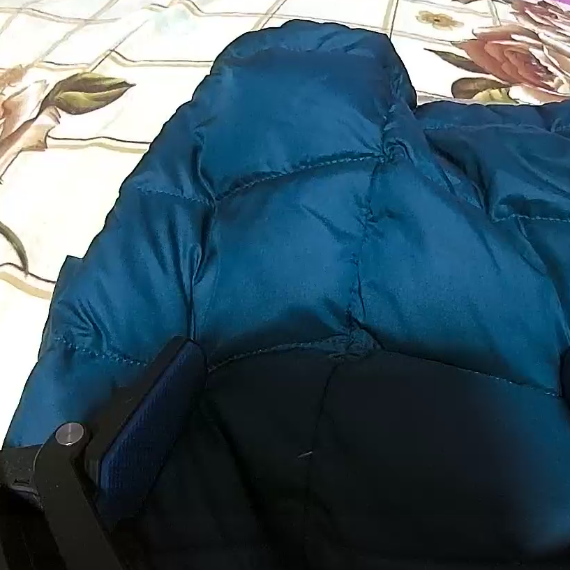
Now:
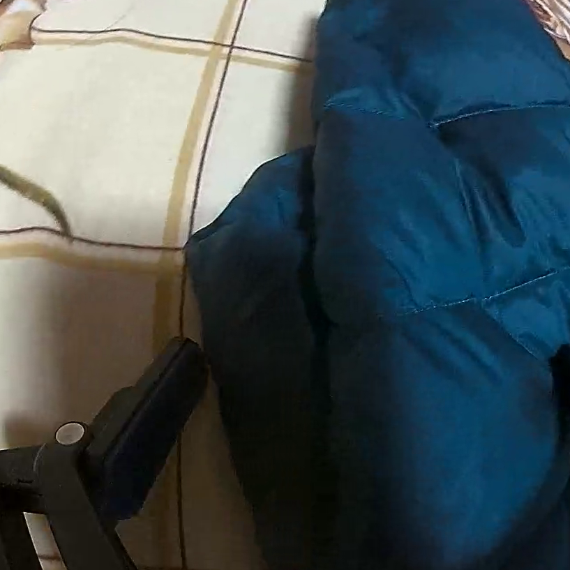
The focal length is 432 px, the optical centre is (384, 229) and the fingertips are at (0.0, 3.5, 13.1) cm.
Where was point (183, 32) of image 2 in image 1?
[141, 137]
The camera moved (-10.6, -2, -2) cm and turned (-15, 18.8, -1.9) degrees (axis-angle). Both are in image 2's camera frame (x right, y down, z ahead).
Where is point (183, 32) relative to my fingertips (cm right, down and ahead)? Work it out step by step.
In image 1: (141, 137)
Lens distortion: too large to triangulate
Depth ≈ 15.8 cm
Right of the camera ≈ -8.7 cm
Down from the camera ≈ -8.5 cm
From the fingertips = (right, down, depth) - fingertips = (-8.7, -8.5, 15.8) - (0.0, 3.5, 13.1) = (-8.7, -12.0, 2.7) cm
Between the fingers? no
